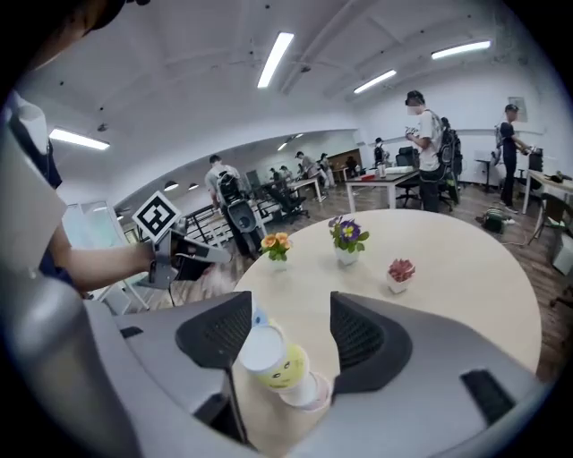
point [214, 123] depth estimate (meters):
2.48
distance from camera to point [270, 312] (meters):
0.33
range offset point [253, 122] behind point [312, 351] (meters):
2.62
3D distance between point [312, 351] and point [214, 123] (meters):
3.96
lens-to-point [317, 113] distance (meters):
3.36
point [276, 197] camera depth (meters):
2.97
